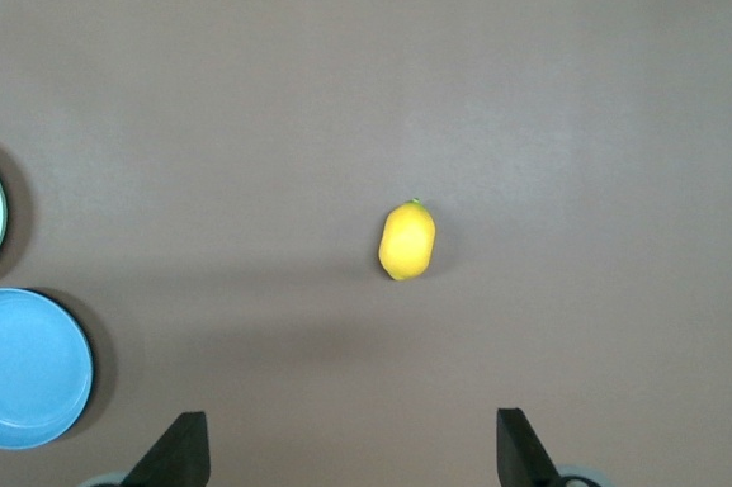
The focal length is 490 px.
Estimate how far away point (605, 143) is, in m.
0.569
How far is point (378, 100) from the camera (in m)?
0.576
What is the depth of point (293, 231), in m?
0.591
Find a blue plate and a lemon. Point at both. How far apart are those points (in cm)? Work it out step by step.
Blue plate: at (34, 362), depth ≈ 60.9 cm
Lemon: at (406, 242), depth ≈ 53.3 cm
Difference in the image plane ≈ 48.6 cm
Depth difference = 60.9 - 53.3 = 7.6 cm
Distance = √(difference in the image plane² + depth difference²) = √(48.6² + 7.6²) = 49.2 cm
